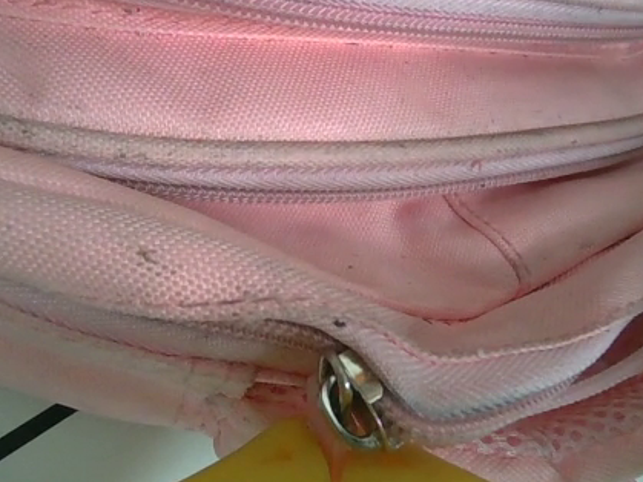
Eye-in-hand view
* **metal zip slider pixel:** (352, 402)
* **the spot at (408, 46) depth (mm):** 104
* **the spot at (313, 37) camera distance (mm):** 97
